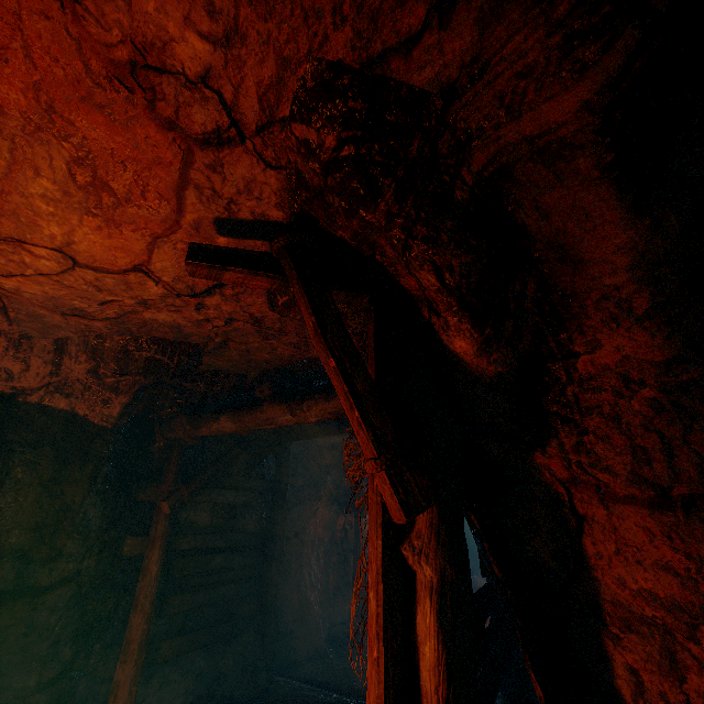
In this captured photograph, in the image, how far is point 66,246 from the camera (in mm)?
2646

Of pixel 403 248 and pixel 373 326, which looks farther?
pixel 373 326

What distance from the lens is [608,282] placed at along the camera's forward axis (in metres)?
1.80

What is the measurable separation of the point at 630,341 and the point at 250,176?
92.3 inches

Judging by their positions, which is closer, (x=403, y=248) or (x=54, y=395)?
(x=403, y=248)

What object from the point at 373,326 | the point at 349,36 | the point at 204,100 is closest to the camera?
the point at 349,36

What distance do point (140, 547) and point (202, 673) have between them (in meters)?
2.54

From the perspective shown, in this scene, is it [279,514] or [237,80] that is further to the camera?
[279,514]

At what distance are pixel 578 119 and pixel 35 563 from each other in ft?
21.1

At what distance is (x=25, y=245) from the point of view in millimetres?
2660

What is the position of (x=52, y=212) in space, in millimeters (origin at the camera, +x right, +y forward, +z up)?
(-2007, 2357, 932)

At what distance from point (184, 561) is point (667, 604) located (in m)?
5.95

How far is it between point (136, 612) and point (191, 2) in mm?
6203

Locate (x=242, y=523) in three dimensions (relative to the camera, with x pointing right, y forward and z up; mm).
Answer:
(-2130, 6852, -3329)

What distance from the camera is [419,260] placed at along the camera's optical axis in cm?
202

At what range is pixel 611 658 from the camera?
1.66 meters

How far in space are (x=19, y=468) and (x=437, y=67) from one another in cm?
565

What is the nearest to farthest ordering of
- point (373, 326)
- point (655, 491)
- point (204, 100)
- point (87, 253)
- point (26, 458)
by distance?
1. point (655, 491)
2. point (204, 100)
3. point (373, 326)
4. point (87, 253)
5. point (26, 458)

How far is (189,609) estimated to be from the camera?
5387 mm

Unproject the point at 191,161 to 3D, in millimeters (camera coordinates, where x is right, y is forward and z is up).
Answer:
(-949, 2088, 1132)

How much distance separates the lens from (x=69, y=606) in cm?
441

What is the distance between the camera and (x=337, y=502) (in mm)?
10031

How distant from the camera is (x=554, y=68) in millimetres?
1441
